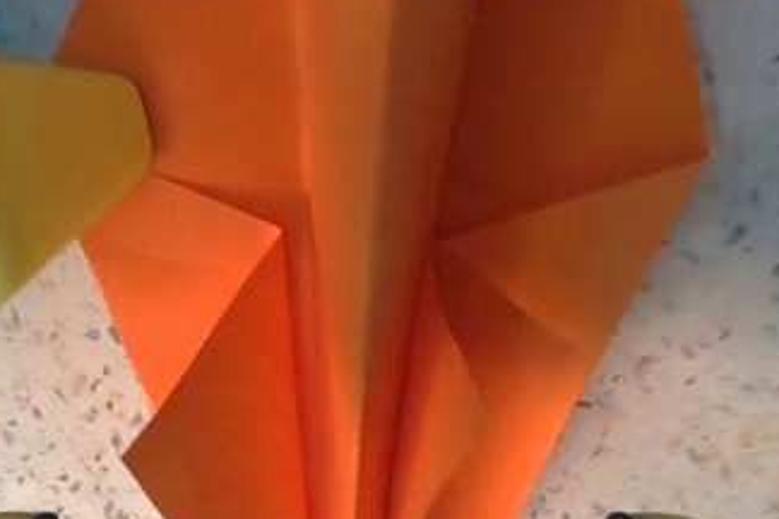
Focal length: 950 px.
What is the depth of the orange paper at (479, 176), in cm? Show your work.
Actual size ≈ 9.4 cm
Endpoints: (102, 225), (703, 148)
Apparent size = √((703 − 102)² + (225 − 148)²) = 606 px
Depth = focal length × actual size / apparent size = 950 × 9.4 / 606 = 14.7 cm
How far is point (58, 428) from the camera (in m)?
0.194
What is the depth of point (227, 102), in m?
0.147
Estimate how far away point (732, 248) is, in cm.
13.8
